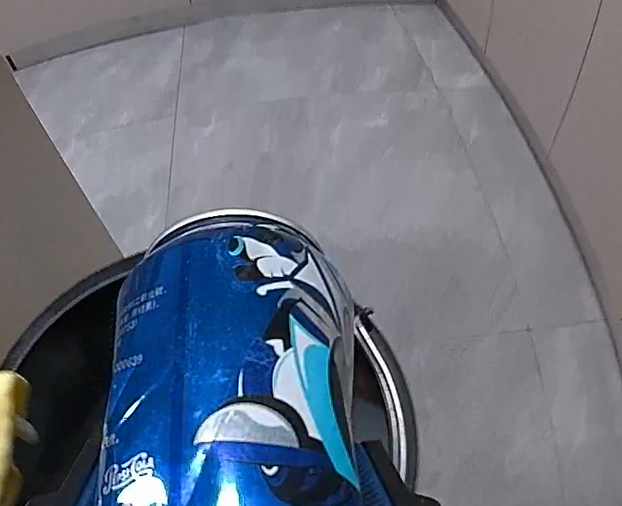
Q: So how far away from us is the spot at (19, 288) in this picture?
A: 53.8 centimetres
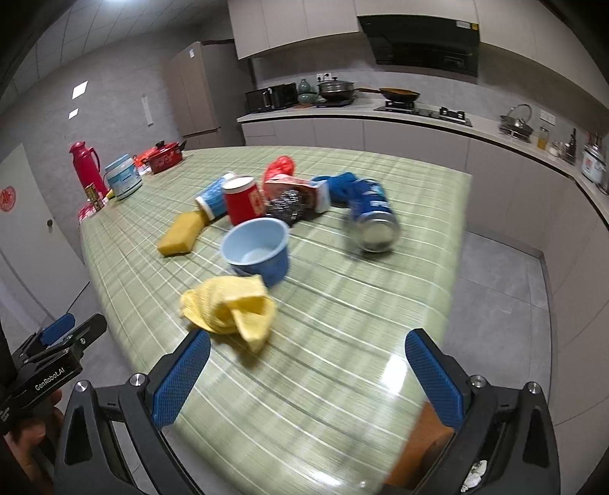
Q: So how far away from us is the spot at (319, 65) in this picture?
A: 162.8 centimetres
